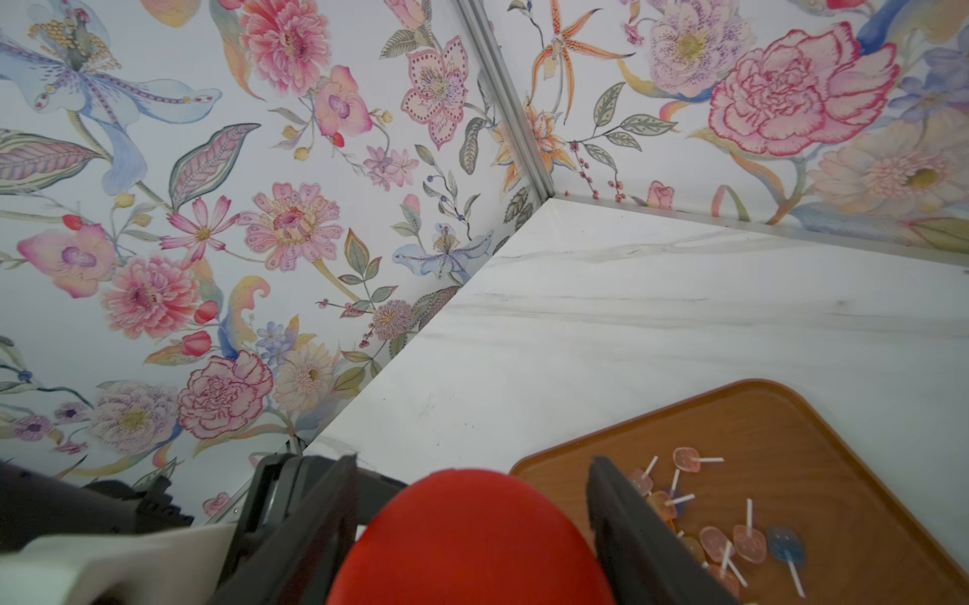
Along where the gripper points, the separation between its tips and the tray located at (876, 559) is 75 mm.
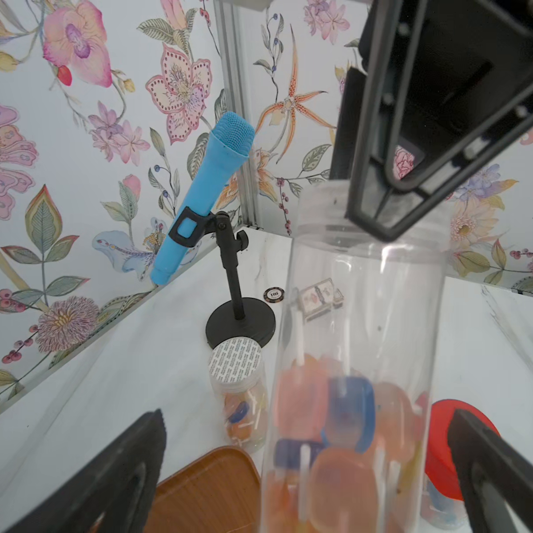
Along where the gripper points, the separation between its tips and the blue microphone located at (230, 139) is 295 mm.
